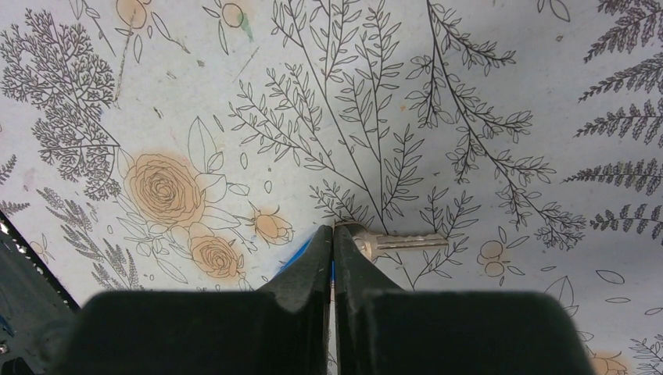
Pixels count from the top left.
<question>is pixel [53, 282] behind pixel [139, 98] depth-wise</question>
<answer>Yes.</answer>
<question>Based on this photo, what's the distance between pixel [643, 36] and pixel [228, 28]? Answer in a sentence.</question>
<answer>The actual distance between pixel [643, 36] and pixel [228, 28] is close to 0.139 m.</answer>
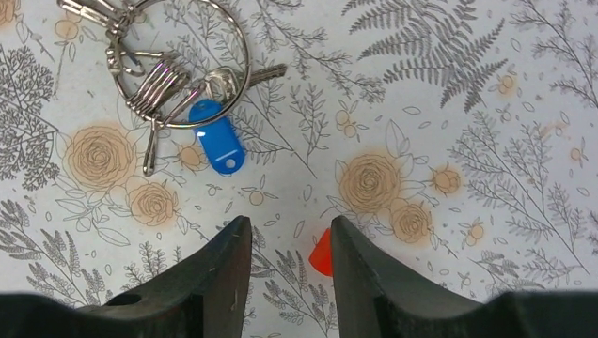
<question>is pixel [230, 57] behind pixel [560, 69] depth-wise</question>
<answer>No.</answer>
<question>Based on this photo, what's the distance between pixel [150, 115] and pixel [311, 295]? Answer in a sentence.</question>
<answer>The actual distance between pixel [150, 115] and pixel [311, 295] is close to 0.156 m.</answer>
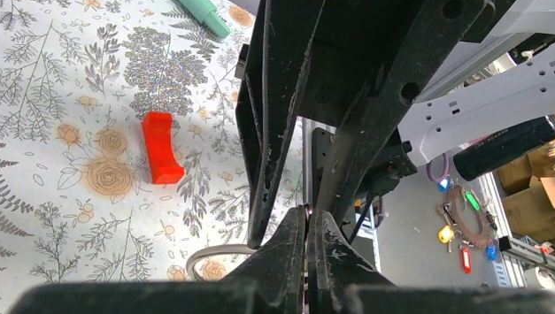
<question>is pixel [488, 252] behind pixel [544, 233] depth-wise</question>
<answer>No.</answer>
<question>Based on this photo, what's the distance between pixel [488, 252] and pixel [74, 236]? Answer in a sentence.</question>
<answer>The actual distance between pixel [488, 252] and pixel [74, 236] is close to 0.713 m.</answer>
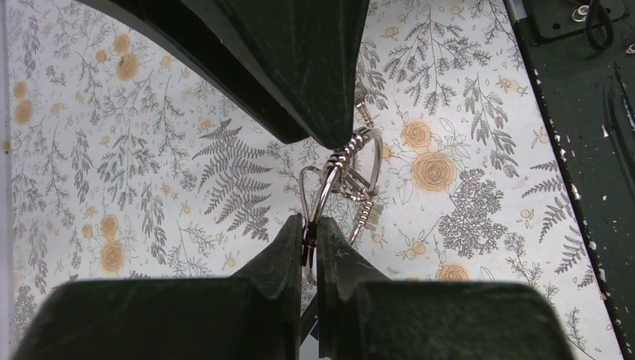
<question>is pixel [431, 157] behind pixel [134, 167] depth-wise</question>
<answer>No.</answer>
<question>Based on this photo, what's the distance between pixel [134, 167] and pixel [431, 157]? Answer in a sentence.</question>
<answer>The actual distance between pixel [134, 167] and pixel [431, 157] is close to 0.374 m.</answer>
